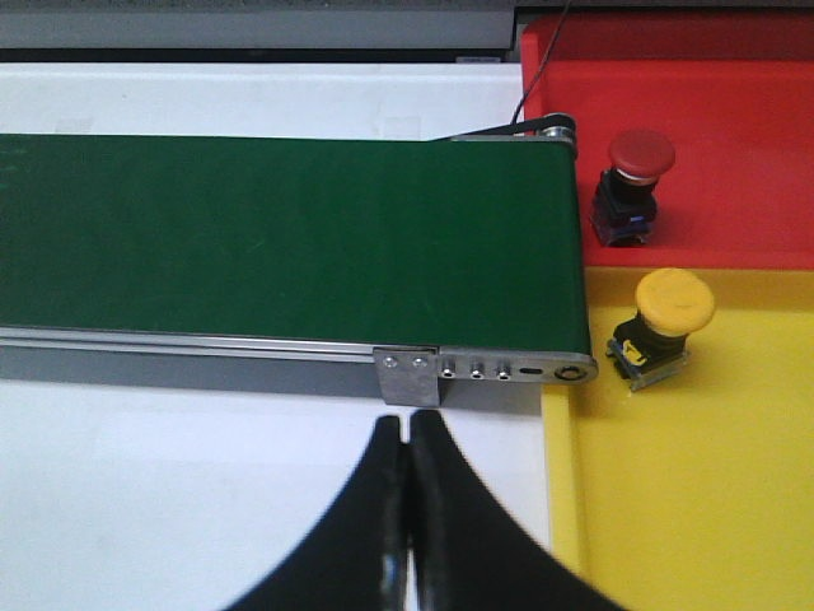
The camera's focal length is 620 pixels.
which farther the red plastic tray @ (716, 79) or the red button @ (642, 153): red plastic tray
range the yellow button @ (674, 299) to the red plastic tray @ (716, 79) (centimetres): 29.3
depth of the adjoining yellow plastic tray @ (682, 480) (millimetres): 342
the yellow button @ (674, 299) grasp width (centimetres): 3.6
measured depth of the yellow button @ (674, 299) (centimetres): 31.7
